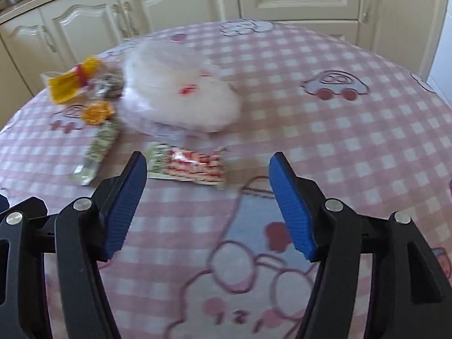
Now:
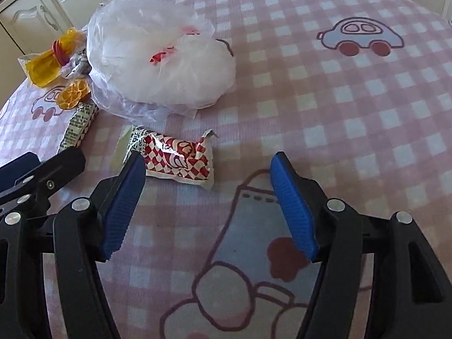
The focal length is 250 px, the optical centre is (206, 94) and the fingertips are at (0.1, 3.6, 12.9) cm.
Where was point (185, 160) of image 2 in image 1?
[203, 167]
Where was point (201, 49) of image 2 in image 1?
[217, 88]
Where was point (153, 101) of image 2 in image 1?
[176, 124]
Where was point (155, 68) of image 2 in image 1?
[183, 98]
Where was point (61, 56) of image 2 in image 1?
[82, 79]
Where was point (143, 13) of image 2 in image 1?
[167, 54]
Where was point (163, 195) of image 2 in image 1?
[183, 194]
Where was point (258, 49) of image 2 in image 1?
[255, 92]
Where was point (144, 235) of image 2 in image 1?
[166, 224]
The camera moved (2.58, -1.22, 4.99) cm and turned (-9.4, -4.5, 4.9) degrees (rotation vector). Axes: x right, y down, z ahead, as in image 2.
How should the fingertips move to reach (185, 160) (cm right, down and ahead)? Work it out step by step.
Match in image 1: (203, 167)
Lens distortion: small
Corrected for the turn = (203, 167) rotated by (9.4, 4.5, -4.9) degrees = (227, 123)
Shift in x = 227 - 185 = 42 px
Pixels from centre = 227 - 206 = 21 px
Depth = (focal length × move right - pixels from centre × move ahead) / shift = (250 × 2.58 - 21 × 4.99) / 42 = (645 - 104.79) / 42 = 540.21 / 42 = 12.9 cm
Right of the camera = (x - centre x) × depth / focal length = (185 - 206) × 12.9 / 250 = -1.1 cm
Down from the camera = (y - centre y) × depth / focal length = (160 - 94) × 12.9 / 250 = 3.4 cm
Offset = (right, down, depth) - fingertips = (-1.1, 3.4, 12.9) - (0.1, 3.6, 12.9) = (-1.2, -0.2, 0.0) cm
Would the fingertips close on that exact spot? yes
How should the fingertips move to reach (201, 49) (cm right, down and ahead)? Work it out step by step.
Match in image 1: (217, 88)
Lens distortion: small
Corrected for the turn = (217, 88) rotated by (9.4, 4.5, -4.9) degrees = (235, 44)
Shift in x = 235 - 201 = 34 px
Pixels from centre = 235 - 206 = 29 px
Depth = (focal length × move right - pixels from centre × move ahead) / shift = (250 × 2.58 - 29 × 4.99) / 34 = (645 - 144.71) / 34 = 500.29 / 34 = 14.7 cm
Right of the camera = (x - centre x) × depth / focal length = (201 - 206) × 14.7 / 250 = -0.3 cm
Down from the camera = (y - centre y) × depth / focal length = (49 - 94) × 14.7 / 250 = -2.6 cm
Offset = (right, down, depth) - fingertips = (-0.3, -2.6, 14.7) - (0.1, 3.6, 12.9) = (-0.4, -6.2, 1.8) cm
Would the fingertips close on that exact spot? no
